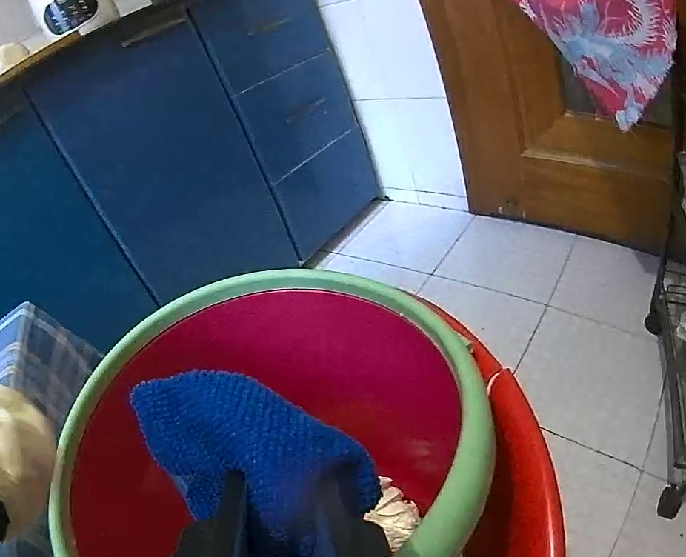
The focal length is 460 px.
Of the blue nubbly cloth at column 251, row 441 and the point at column 626, row 510, is the latter farther from the camera?
(1) Yes
(2) No
1
Of the point at column 652, row 531 and the point at column 252, row 461, is the latter farther from the camera?
(1) No
(2) Yes
1
Of the point at column 560, row 150 and the point at column 131, row 59, is the latter farther from the camera?
(1) No
(2) Yes
1
Of the point at column 324, row 383 and the point at column 121, row 440, is the latter farther from the camera?
(1) Yes
(2) No
2
Give the 3D distance separating the point at column 560, row 150 and the blue nubbly cloth at column 251, row 441.
(1) 59 centimeters
(2) 107 centimeters
2
